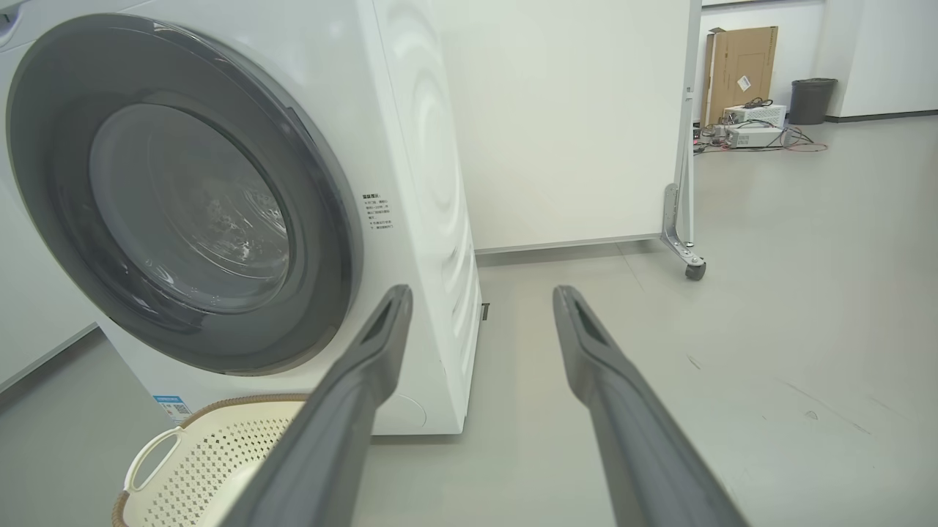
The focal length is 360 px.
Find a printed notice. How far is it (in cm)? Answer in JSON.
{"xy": [376, 203], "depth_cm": 43.4}
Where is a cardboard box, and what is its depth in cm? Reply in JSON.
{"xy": [741, 50], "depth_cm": 222.6}
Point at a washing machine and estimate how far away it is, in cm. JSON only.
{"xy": [236, 176], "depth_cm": 47.6}
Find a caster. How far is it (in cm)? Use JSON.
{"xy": [695, 271], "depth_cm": 96.2}
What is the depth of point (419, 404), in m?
0.61
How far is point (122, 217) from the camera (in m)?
0.50
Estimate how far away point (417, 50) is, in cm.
52.4
